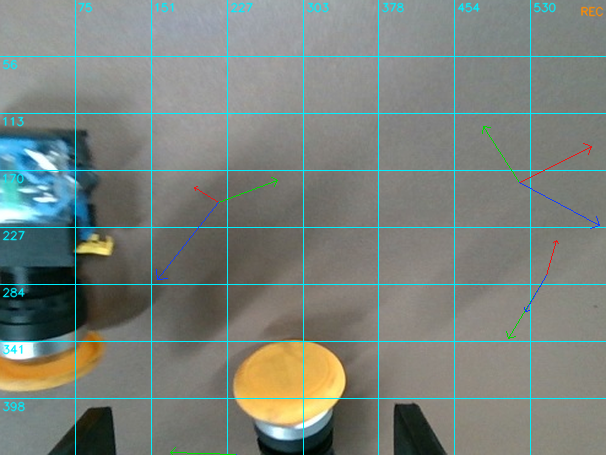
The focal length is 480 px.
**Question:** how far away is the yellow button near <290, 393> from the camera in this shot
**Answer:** Approximately 16 centimetres.

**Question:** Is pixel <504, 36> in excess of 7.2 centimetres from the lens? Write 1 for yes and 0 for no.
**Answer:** 1

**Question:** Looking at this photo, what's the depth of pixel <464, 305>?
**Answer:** About 19 centimetres from the camera.

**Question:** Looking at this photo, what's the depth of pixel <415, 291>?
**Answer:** About 19 centimetres.

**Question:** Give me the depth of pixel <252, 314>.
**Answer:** Roughly 18 centimetres from the viewpoint.

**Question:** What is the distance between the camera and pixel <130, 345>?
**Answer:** About 18 centimetres from the camera.

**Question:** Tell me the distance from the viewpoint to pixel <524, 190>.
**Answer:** 18 centimetres from the camera.

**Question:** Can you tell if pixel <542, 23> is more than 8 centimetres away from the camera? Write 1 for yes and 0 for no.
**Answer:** 1

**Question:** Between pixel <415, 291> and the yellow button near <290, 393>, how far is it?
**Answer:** Roughly 7 centimetres in a straight line.

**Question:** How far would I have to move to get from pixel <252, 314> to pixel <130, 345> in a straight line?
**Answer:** The distance is about 5 centimetres.

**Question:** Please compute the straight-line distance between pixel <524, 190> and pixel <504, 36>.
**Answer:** Close to 6 centimetres.

